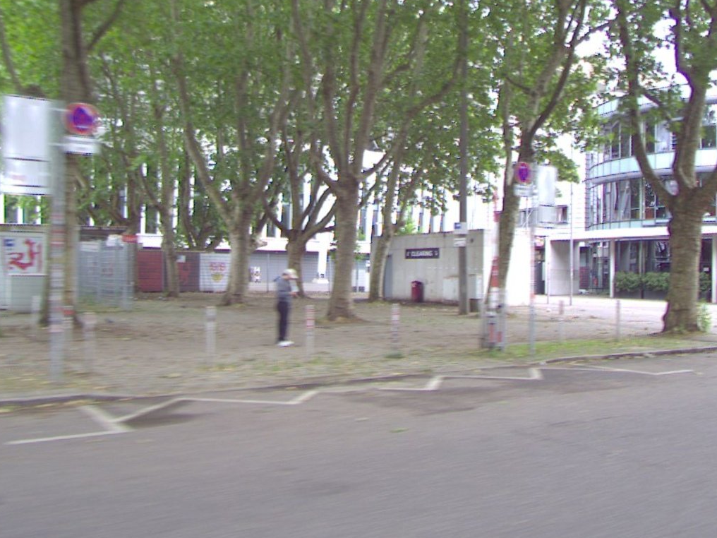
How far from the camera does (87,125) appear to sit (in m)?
9.31

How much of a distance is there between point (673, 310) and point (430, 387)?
12147mm

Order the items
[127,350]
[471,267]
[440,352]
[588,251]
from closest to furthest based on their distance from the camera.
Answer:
[127,350] < [440,352] < [471,267] < [588,251]

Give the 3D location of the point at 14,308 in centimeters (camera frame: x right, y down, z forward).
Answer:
(-1087, 120, 2127)

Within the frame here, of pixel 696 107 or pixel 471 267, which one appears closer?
pixel 696 107

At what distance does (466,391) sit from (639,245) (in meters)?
47.3

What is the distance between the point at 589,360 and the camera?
1295cm

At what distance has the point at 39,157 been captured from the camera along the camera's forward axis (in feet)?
29.3

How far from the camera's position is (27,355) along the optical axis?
1125 cm

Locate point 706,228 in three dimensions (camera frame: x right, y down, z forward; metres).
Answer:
(21.64, -2.45, 45.04)

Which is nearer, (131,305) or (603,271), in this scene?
(131,305)

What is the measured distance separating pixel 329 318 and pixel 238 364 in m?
8.95

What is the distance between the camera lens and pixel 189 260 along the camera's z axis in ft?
146

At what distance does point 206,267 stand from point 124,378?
1427 inches

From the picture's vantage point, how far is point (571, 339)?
16058mm

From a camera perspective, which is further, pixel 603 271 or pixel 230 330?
pixel 603 271

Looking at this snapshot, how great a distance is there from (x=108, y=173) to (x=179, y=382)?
29048 mm

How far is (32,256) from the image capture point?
2351cm

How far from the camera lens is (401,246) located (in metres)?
37.3

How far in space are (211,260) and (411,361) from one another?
34953 millimetres

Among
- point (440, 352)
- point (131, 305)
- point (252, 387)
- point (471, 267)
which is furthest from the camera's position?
point (471, 267)

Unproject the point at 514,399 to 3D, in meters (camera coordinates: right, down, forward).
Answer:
(1.89, 1.53, 8.64)

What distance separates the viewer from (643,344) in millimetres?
15380
